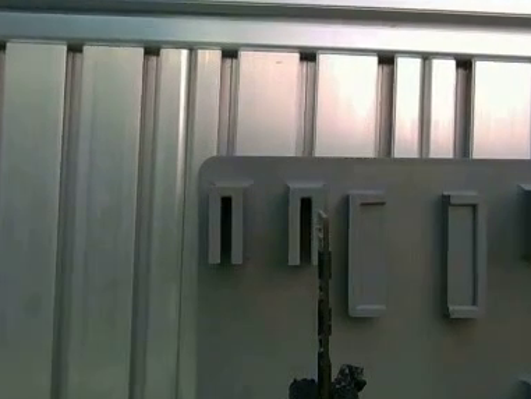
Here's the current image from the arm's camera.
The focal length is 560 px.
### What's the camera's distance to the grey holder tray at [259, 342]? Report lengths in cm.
It's about 26.8 centimeters away.

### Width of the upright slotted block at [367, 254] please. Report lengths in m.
My estimate is 0.019 meters.

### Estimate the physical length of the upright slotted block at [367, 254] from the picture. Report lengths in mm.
About 58 millimeters, I think.

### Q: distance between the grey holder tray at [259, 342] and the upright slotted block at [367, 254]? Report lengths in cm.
I get 6.7 centimeters.

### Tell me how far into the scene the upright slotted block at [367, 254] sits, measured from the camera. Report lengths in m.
0.260 meters or so.

